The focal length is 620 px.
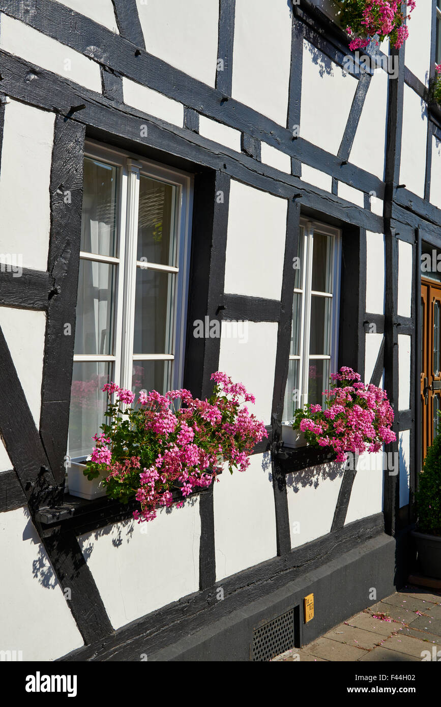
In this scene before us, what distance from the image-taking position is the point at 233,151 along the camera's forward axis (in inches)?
136

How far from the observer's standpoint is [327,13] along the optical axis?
4.21 m

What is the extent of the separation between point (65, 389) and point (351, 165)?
3048 millimetres

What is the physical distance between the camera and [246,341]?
3631 mm

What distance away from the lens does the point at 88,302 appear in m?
2.91

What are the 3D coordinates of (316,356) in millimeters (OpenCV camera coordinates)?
(699, 24, 4512)

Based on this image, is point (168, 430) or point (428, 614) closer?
point (168, 430)

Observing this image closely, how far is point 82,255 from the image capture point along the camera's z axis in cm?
280

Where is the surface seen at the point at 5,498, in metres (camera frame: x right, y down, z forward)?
(-0.81, 0.55, 2.36)

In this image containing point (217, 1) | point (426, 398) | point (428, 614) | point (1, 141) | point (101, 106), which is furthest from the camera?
point (426, 398)

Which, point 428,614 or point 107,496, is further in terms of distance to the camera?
point 428,614

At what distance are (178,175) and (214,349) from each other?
0.95m

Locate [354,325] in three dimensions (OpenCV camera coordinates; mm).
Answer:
(1024, -215, 4730)

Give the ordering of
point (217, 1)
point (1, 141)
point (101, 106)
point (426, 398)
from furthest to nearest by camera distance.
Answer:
point (426, 398) → point (217, 1) → point (101, 106) → point (1, 141)

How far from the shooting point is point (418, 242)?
5625 millimetres

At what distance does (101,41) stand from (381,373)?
11.3ft

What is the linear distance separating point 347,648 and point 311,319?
2.24m

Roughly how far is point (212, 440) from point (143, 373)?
50cm

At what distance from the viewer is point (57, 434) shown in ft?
8.39

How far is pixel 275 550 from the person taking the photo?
12.8 ft

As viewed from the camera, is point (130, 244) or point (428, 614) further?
point (428, 614)

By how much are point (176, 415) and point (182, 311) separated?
24.4 inches

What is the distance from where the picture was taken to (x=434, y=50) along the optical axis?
591 centimetres
